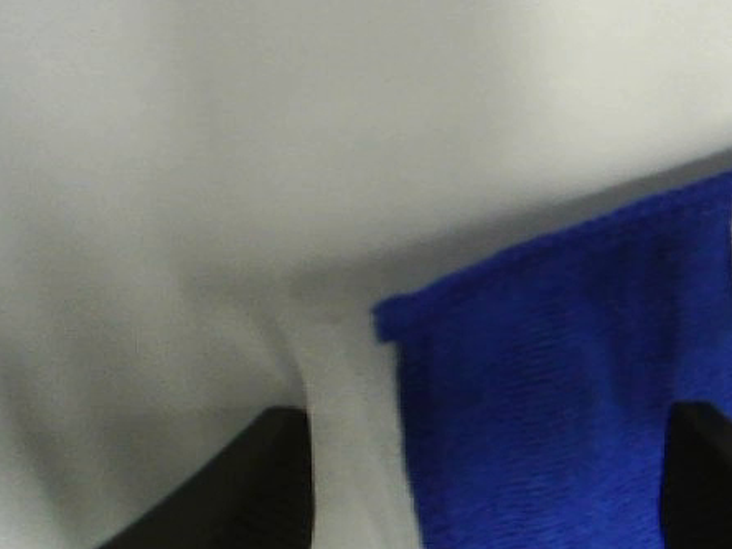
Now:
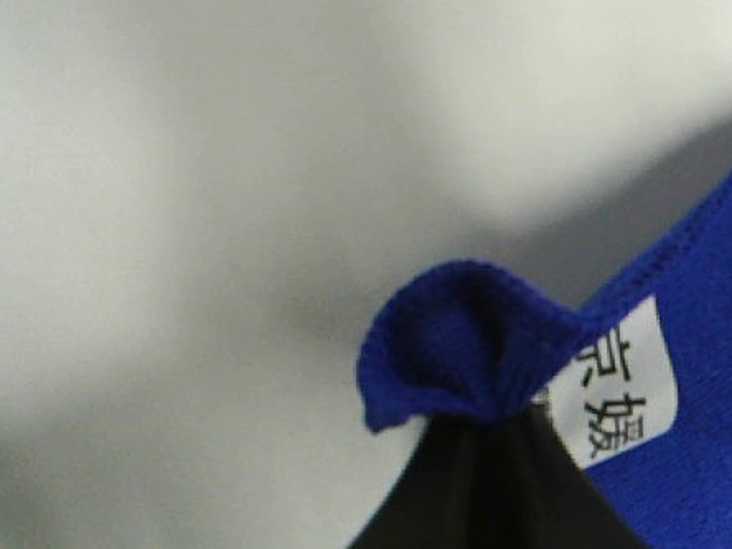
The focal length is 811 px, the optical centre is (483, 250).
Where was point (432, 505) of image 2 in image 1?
on the gripper
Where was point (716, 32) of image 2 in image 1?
out of view
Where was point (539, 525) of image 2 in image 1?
on the gripper
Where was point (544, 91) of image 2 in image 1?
out of view
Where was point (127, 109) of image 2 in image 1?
out of view
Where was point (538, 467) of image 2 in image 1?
on the gripper
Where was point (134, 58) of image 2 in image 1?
out of view
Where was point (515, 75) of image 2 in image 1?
out of view
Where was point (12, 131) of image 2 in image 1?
out of view
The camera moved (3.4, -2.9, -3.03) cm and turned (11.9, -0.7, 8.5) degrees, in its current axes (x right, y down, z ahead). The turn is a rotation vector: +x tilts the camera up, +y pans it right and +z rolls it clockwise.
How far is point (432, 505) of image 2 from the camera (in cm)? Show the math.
In image 1: it moves with the camera, so can't triangulate
Depth ≈ 8.8 cm
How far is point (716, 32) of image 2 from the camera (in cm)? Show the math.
In image 1: out of view, so can't triangulate
Depth ≈ 16.8 cm
